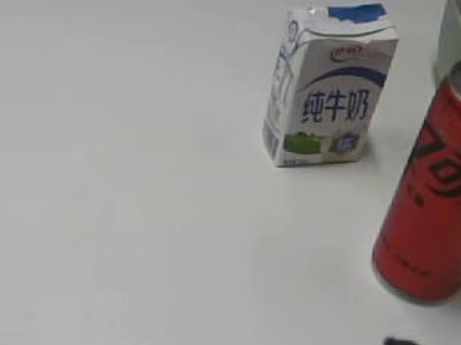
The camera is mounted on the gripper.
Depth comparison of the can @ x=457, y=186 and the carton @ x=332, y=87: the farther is the carton.
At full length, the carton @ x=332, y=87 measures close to 0.109 meters.
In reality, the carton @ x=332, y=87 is 0.070 meters wide.
